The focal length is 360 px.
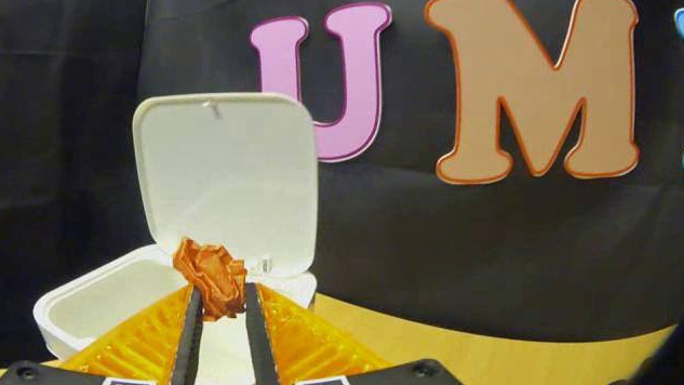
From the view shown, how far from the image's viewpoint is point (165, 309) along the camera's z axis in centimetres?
12.0

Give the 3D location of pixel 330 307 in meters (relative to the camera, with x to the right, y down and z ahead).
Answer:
(-0.009, 0.257, 0.683)

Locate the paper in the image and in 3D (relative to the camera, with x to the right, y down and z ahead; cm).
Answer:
(210, 275), at (-5.6, 4.3, 14.8)

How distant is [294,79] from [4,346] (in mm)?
1091

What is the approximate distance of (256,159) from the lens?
308mm

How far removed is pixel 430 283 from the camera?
618 millimetres

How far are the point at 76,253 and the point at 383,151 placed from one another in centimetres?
81.2

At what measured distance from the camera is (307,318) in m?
0.127

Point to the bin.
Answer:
(78,316)

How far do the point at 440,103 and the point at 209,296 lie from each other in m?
0.496

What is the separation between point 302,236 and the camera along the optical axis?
0.328 meters

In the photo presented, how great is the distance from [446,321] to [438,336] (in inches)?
1.42

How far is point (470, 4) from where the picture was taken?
1.495 feet

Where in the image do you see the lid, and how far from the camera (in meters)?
(229, 170), 0.317 meters

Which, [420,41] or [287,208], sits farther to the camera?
[420,41]

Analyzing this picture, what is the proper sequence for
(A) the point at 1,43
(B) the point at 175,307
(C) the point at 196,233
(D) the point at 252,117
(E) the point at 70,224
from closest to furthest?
(B) the point at 175,307, (D) the point at 252,117, (C) the point at 196,233, (A) the point at 1,43, (E) the point at 70,224

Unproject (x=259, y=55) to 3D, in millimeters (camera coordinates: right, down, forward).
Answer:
(-154, -317, 666)

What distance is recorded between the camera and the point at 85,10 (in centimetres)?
64.4

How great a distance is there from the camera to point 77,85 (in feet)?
2.214

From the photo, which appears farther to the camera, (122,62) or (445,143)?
(122,62)
